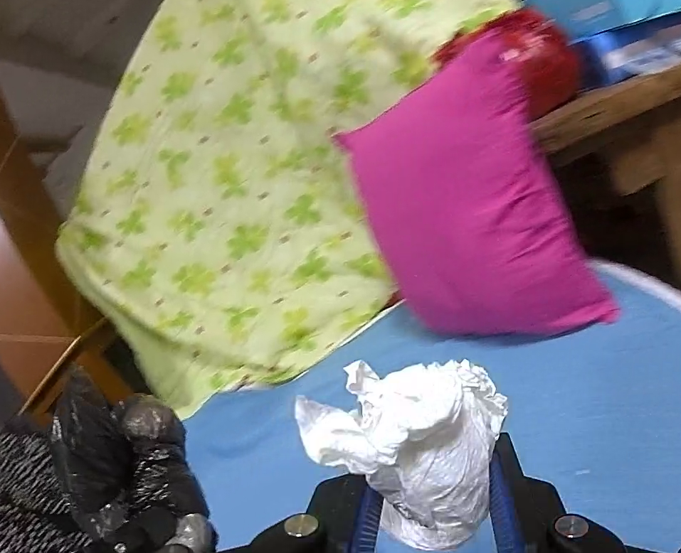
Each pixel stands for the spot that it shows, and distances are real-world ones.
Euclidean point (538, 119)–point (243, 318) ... 930 mm
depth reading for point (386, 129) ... 589 mm
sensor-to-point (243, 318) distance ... 1199 mm
